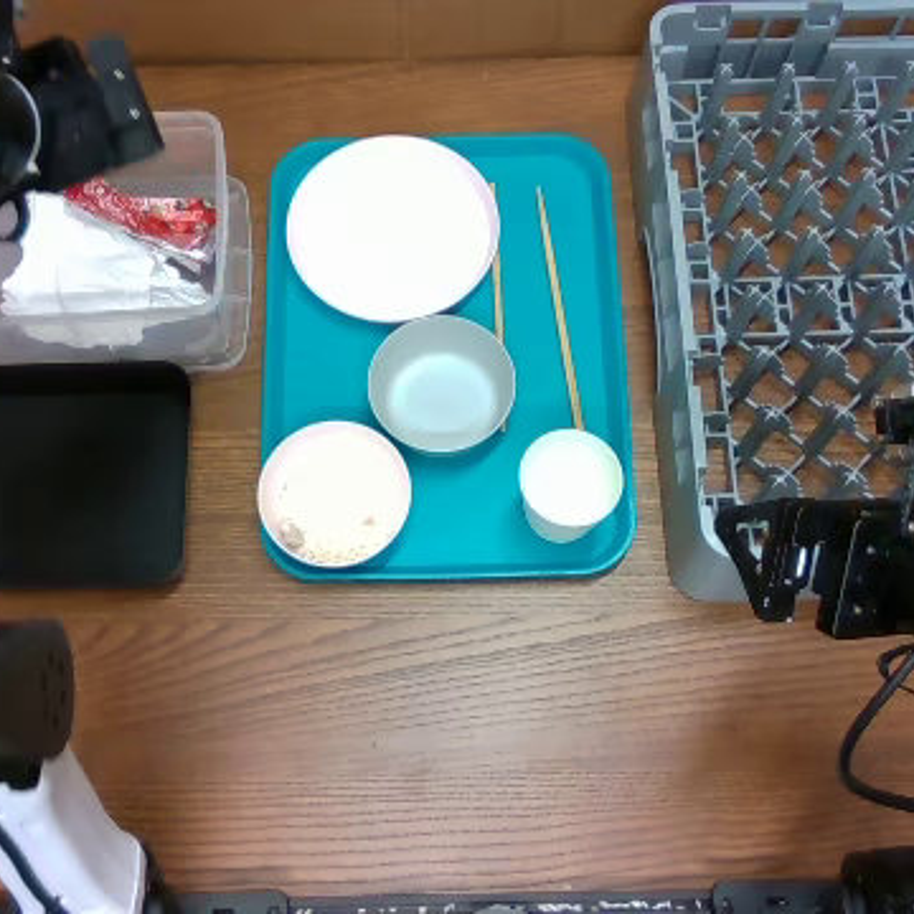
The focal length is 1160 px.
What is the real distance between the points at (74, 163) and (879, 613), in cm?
47.3
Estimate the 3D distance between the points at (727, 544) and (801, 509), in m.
0.074
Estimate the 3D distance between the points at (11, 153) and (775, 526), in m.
0.418
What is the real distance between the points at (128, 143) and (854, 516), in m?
0.421
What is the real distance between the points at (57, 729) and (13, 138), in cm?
27.8
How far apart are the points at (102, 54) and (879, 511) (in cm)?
46.9
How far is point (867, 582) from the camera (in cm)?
58.2
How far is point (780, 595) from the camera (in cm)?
58.7
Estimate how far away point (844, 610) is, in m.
0.580
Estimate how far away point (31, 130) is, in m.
0.571
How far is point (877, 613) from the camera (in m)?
0.591
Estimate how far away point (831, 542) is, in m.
0.579
